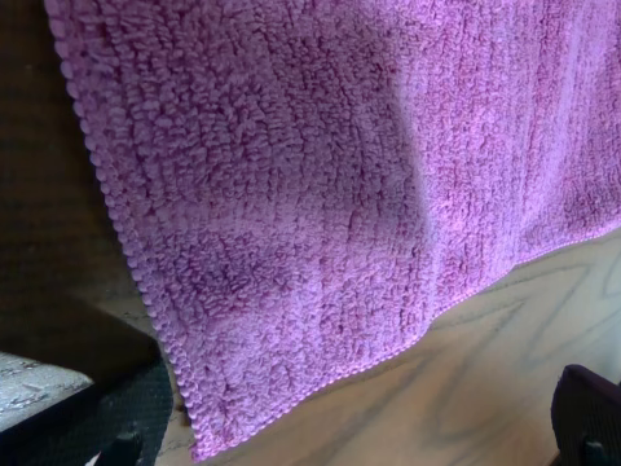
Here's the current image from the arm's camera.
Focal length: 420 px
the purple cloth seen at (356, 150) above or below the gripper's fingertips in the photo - above
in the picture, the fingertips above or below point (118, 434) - above
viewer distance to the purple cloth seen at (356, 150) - 11.0 centimeters
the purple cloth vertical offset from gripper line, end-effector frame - up 4.3 centimeters
